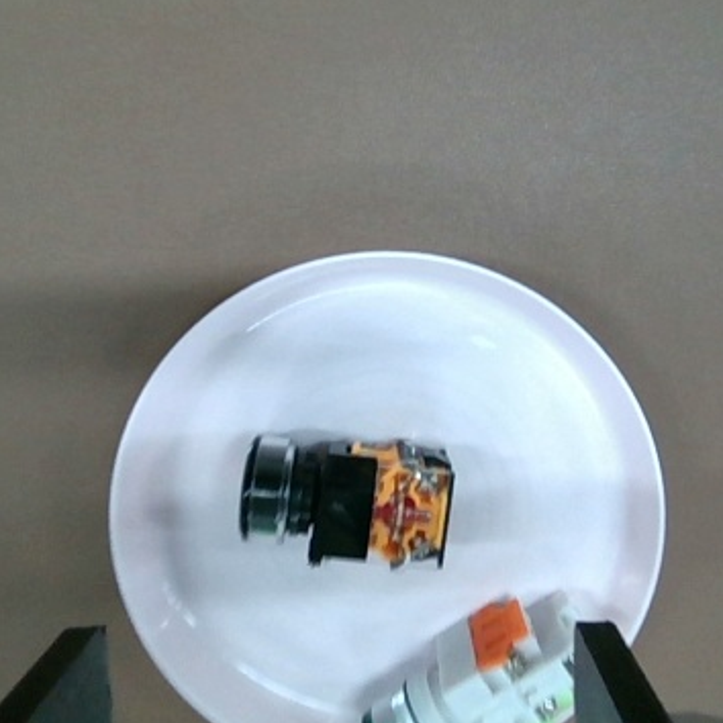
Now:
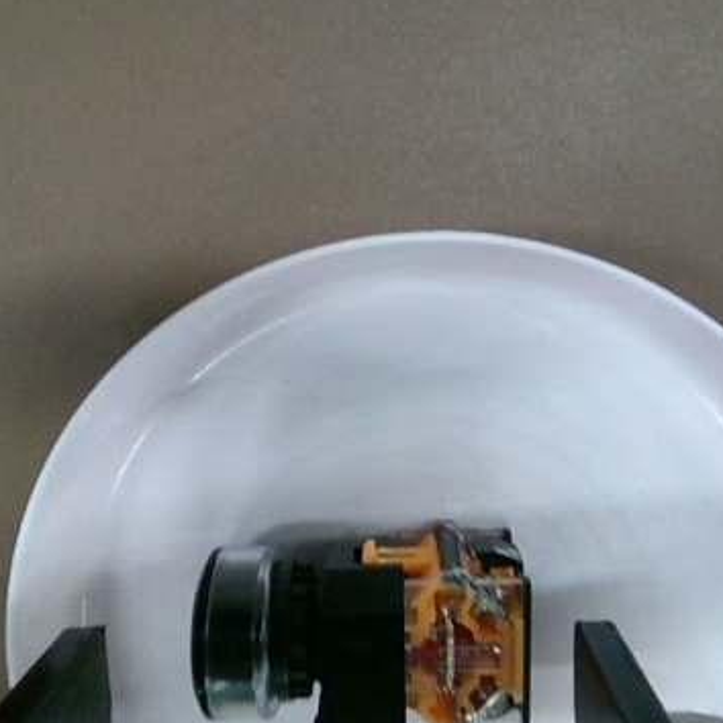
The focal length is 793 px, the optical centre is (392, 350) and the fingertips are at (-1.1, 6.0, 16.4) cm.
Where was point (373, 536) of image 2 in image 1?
[359, 440]
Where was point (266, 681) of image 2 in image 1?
[284, 519]
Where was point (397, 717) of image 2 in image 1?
[362, 549]
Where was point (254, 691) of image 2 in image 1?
[276, 525]
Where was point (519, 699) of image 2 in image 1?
[438, 547]
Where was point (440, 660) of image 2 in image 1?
[393, 517]
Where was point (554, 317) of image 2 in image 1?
[492, 318]
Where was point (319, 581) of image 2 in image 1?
[322, 462]
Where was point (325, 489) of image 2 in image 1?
[330, 408]
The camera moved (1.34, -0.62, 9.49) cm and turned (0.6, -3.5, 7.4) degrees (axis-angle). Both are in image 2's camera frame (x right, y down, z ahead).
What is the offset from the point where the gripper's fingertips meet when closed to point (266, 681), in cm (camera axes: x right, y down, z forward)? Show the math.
In image 1: (284, 519)
Lens distortion: small
Corrected for the turn = (284, 519) rotated by (-0.6, 3.5, -7.4) degrees = (356, 536)
Parallax in y = 536 − 681 = -145 px
Pixels from centre = 536 − 350 = 186 px
Depth = (focal length × move down − pixels from centre × move ahead) ÷ parallax = (793 × (-0.62) − 186 × 9.49) ÷ (-145) = (-491.66 − 1765.14) ÷ (-145) = -2256.8 ÷ (-145) = 15.6 cm
Right of the camera = (x − centre x) × depth ÷ focal length = (266 − 392) × 15.6 ÷ 793 = -2.5 cm
Down from the camera = (y − centre y) × depth ÷ focal length = (681 − 350) × 15.6 ÷ 793 = 6.5 cm
Offset = (right, down, depth) − fingertips = (-2.5, 6.5, 15.6) − (-1.1, 6.0, 16.4) = (-1.4, 0.5, -0.8) cm
Is that point where the fingertips would close? yes
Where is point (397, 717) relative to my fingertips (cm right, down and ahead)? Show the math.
In image 1: (362, 549)
Lens distortion: small
Corrected for the turn = (362, 549) rotated by (-0.6, 3.5, -7.4) degrees = (437, 557)
Parallax in y = 557 − 717 = -160 px
Pixels from centre = 557 − 350 = 207 px
Depth = (focal length × move down − pixels from centre × move ahead) ÷ parallax = (793 × (-0.62) − 207 × 9.49) ÷ (-160) = (-491.66 − 1964.43) ÷ (-160) = -2456.09 ÷ (-160) = 15.4 cm
Right of the camera = (x − centre x) × depth ÷ focal length = (397 − 392) × 15.4 ÷ 793 = 0.1 cm
Down from the camera = (y − centre y) × depth ÷ focal length = (717 − 350) × 15.4 ÷ 793 = 7.1 cm
Offset = (right, down, depth) − fingertips = (0.1, 7.1, 15.4) − (-1.1, 6.0, 16.4) = (1.2, 1.1, -1.0) cm
Is that point where the fingertips would close? maybe
